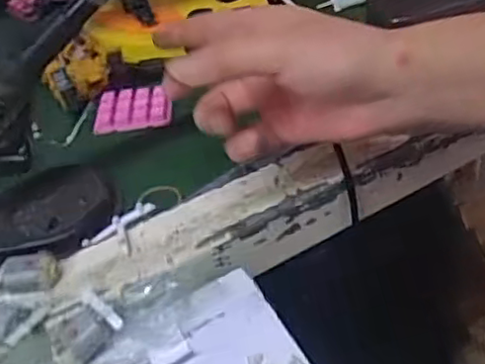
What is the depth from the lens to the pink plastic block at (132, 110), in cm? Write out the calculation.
Edges: (94, 117), (172, 109)
Real size parallel to the image plane: about 6.4 cm
Size in pixels = sqrt((172 - 94)^2 + (117 - 109)^2) = 78 px
Focal length: about 650 px
Distance from the camera = focal length * real size / size in pixels = 650 * 6.4 / 78 = 53.3 cm
